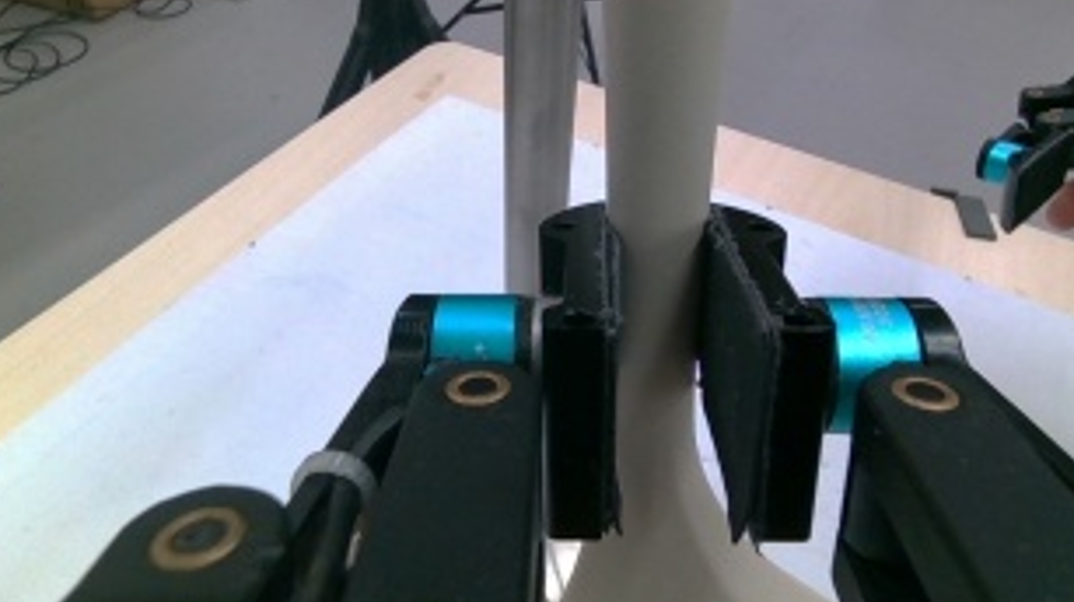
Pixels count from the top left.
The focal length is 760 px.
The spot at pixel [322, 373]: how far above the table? Approx. 0.0 in.
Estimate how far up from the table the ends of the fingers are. Approx. 9.1 in.
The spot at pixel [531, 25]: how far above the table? Approx. 9.0 in.
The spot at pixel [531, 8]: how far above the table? Approx. 9.2 in.
